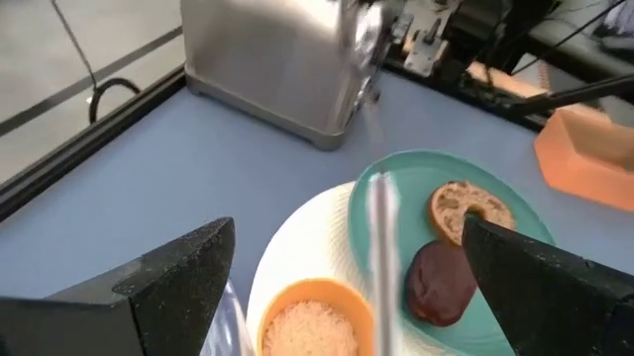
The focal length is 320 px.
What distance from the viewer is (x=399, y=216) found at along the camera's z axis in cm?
39.3

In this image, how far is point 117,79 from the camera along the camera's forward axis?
1.417 m

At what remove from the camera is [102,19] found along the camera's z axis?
6.447ft

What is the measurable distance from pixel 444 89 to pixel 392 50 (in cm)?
12.8

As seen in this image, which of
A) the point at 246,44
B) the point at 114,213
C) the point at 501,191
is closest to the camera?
the point at 114,213

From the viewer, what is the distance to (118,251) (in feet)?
1.024

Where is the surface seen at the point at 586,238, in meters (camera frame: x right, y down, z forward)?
(0.371, 0.081, 0.441)

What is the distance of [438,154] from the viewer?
42.9cm

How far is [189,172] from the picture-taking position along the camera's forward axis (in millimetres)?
386

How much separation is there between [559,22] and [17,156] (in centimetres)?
187.8

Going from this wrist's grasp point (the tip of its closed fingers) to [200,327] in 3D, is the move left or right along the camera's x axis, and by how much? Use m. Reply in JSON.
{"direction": "left", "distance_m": 0.041}

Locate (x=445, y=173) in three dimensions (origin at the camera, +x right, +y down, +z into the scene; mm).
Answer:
(168, -10, 430)

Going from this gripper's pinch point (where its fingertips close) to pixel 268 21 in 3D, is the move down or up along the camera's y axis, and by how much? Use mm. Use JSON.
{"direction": "up", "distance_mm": 193}

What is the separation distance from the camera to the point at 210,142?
42.1 cm

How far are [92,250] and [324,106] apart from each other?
0.292 meters

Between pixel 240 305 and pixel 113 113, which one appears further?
pixel 113 113

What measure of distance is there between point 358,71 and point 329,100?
0.050 m

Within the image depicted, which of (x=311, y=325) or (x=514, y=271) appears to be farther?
(x=311, y=325)

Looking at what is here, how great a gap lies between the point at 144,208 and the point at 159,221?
0.083ft

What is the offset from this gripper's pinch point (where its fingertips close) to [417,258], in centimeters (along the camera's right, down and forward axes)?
(8.5, 5.7, 20.2)

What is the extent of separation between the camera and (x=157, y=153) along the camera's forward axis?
394mm

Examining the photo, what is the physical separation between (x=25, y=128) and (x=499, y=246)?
6.119ft

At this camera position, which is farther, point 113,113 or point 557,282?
point 113,113

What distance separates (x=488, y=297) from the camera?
0.307 feet

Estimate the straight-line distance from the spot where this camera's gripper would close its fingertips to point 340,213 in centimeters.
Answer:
27.8

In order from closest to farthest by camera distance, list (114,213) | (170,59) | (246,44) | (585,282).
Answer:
(585,282) < (114,213) < (246,44) < (170,59)

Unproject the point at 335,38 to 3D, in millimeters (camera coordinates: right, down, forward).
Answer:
(16, -151, 337)
